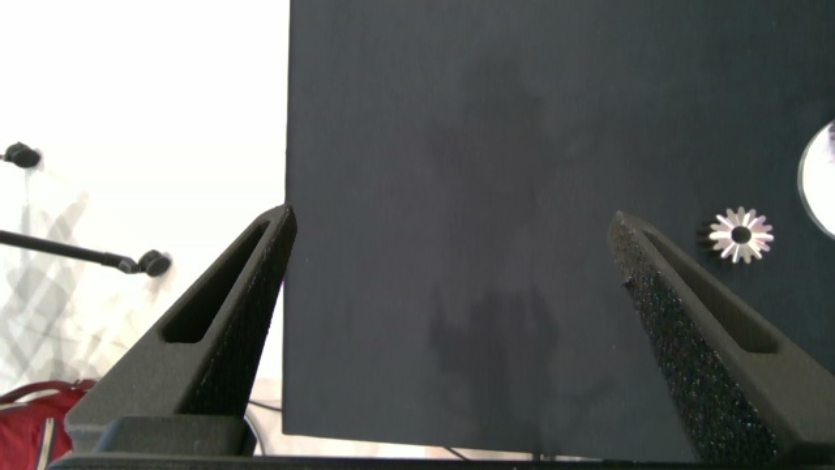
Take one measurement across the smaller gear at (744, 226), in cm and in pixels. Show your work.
Real size: about 4.6 cm
Endpoints: (732, 257), (751, 209)
Size in pixels = sqrt((751 - 732)^2 + (257 - 209)^2) = 52 px
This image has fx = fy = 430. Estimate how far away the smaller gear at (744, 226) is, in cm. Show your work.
Distance = focal length * real size / size in pixels = 430 * 4.6 / 52 = 38.0 cm
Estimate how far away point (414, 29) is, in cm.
48.6
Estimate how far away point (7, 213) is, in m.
1.59
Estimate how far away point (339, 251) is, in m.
0.48
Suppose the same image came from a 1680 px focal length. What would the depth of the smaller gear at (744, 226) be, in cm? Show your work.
Distance = focal length * real size / size in pixels = 1680 * 4.6 / 52 = 148.6 cm
